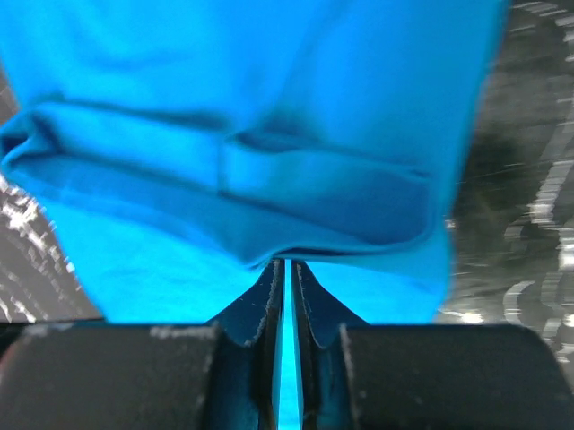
Q: distance point x=126, y=240 and point x=328, y=20
Options: 15 centimeters | 32 centimeters
A: 15 centimeters
Q: What distance separates point x=249, y=75 from the camera?
Options: 14 centimeters | 24 centimeters
A: 14 centimeters
Q: Give an estimate of the distance between point x=273, y=93 and point x=418, y=299.
Options: 6 centimeters | 3 centimeters | 2 centimeters | 12 centimeters
A: 12 centimeters
Q: how far point x=249, y=75 from point x=146, y=249
Options: 94 centimeters | 47 centimeters | 11 centimeters | 23 centimeters
A: 11 centimeters
Q: How far into the scene is point x=126, y=240, counting from the camera?
Options: 9 centimeters | 14 centimeters | 7 centimeters | 20 centimeters
A: 20 centimeters
Q: please estimate depth for point x=328, y=20
Options: 12 centimeters | 20 centimeters
A: 12 centimeters
